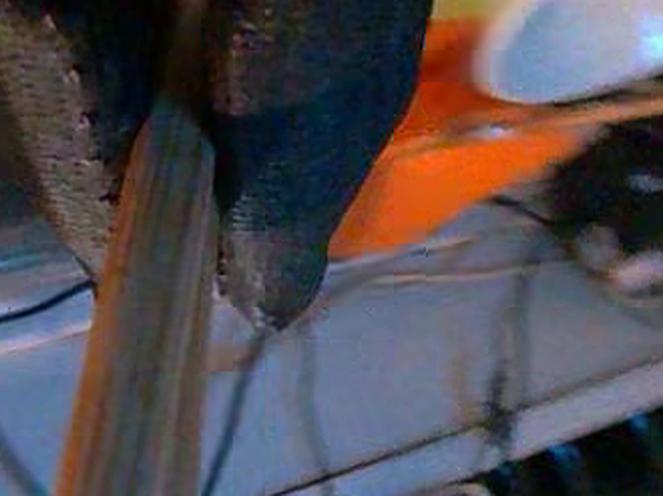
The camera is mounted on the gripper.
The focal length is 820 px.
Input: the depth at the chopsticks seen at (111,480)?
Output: 0.051 metres.
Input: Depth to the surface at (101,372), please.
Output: 0.054 metres.
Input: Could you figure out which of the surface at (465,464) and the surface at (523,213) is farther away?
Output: The surface at (523,213).
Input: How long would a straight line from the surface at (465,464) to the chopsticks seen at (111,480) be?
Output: 0.605 metres.
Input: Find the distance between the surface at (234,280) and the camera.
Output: 0.080 metres.
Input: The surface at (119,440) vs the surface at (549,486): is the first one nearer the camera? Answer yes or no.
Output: Yes.
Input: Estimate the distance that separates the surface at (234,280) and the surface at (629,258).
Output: 0.673 metres.
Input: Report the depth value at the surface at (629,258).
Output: 0.702 metres.
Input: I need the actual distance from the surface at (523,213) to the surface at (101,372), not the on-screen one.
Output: 0.701 metres.
